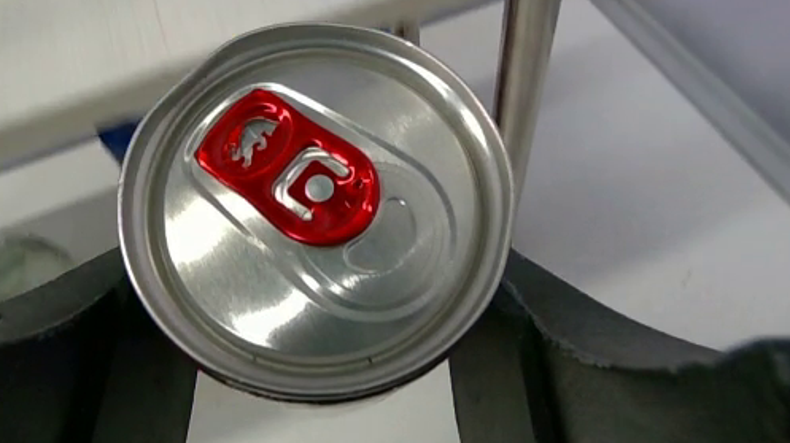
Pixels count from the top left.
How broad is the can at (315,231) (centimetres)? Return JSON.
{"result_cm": 5.5}

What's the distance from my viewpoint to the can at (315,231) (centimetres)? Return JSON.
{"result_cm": 8.7}

